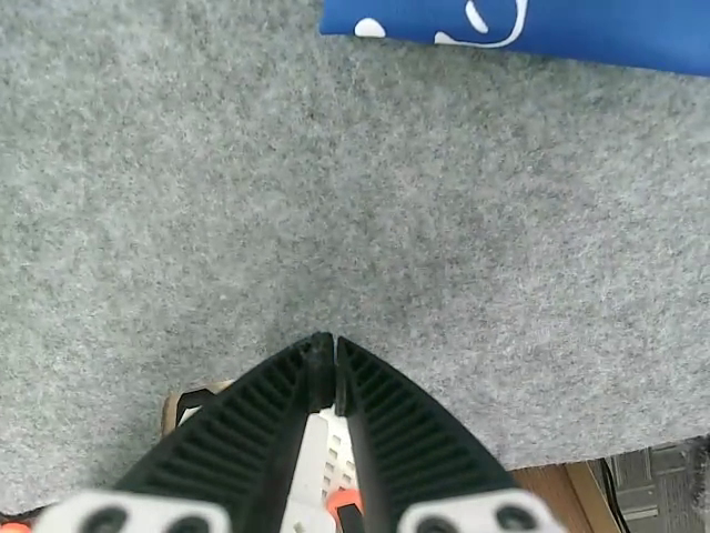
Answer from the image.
The real-world distance between the point at (x=645, y=321) and the point at (x=426, y=152) is approximately 12 centimetres.
A straight line from the point at (x=652, y=249) to the point at (x=477, y=26) would be 12 centimetres long.
Of the point at (x=81, y=42) and the point at (x=645, y=321), the more remote from the camera is the point at (x=645, y=321).
Depth comparison of the point at (x=477, y=26) and the point at (x=426, y=152): the farther is the point at (x=426, y=152).
The straight-line distance between the point at (x=527, y=217) and the point at (x=521, y=402) is 9 centimetres.
In camera coordinates, the point at (x=652, y=249) has a depth of 20 centimetres.
